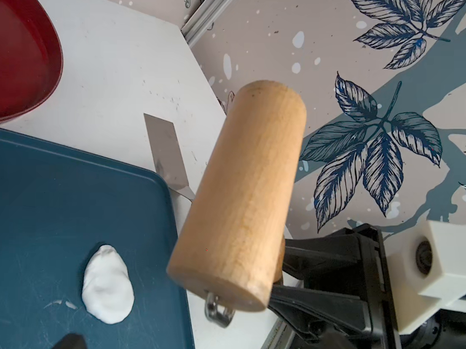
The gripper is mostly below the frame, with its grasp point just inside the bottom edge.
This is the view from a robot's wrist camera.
- How much reach is still needed along the approach axis to get level with the dough?
(a) 17.3 centimeters (b) 25.4 centimeters
- a
- What lateral offset separates the dough from the gripper's fingertips?
(a) right by 11.0 centimeters (b) left by 11.0 centimeters
- b
